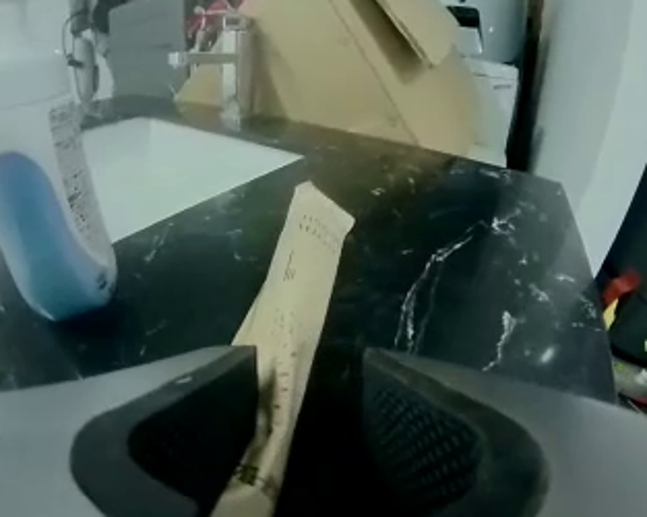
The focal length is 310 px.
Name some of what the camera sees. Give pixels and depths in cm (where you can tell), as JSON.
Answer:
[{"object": "black marble counter", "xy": [464, 240], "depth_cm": 22.6}, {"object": "long tan packet", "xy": [288, 333]}, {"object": "cardboard box", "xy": [348, 50], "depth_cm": 36.9}, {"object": "pump bottle", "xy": [36, 166], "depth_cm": 8.8}]

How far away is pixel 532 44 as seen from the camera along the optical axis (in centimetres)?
154.8

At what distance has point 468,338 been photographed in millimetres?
155

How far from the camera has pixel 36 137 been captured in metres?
0.084

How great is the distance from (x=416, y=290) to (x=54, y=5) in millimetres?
2872

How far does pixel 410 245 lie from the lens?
220 mm

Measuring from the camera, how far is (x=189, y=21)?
66.3 cm

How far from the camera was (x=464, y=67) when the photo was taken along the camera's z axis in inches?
27.27

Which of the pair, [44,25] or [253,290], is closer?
[253,290]

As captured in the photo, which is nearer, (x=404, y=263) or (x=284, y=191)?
(x=404, y=263)

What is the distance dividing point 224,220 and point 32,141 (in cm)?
15.9

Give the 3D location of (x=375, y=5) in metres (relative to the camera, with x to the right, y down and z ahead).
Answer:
(0.074, -0.337, 0.335)

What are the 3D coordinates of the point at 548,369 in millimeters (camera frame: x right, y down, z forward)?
(109, 58, 136)

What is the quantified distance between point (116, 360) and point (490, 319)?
0.624 feet

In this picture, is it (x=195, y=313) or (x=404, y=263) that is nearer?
(x=195, y=313)

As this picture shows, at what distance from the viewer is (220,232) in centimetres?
22.5

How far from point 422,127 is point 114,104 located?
773 mm

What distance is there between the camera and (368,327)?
16.0 cm
